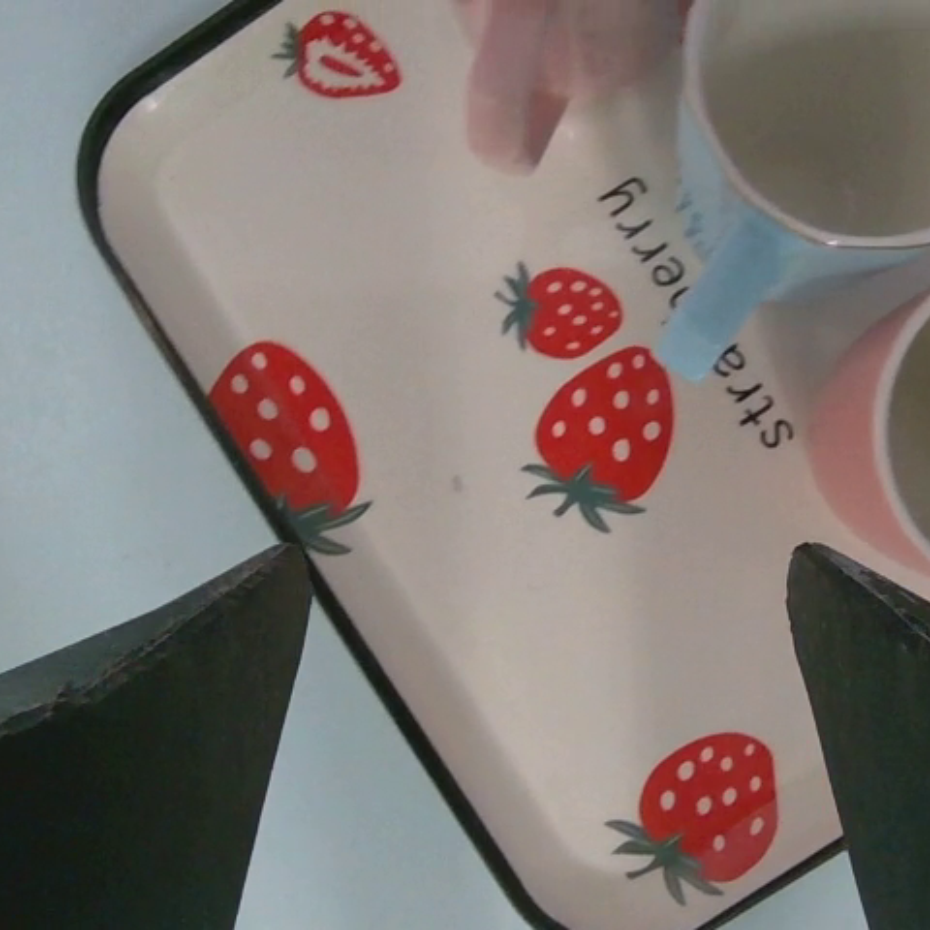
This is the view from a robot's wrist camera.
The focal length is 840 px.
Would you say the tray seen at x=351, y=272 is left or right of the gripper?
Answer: Left
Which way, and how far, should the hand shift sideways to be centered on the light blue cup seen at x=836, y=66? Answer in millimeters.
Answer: Right 83 mm
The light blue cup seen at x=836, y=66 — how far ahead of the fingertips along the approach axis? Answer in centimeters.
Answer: About 16.1 cm
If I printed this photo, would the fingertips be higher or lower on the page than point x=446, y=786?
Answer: Higher
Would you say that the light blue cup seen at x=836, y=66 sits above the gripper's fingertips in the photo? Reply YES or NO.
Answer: YES
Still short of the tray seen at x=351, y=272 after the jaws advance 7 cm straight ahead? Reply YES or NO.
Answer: YES
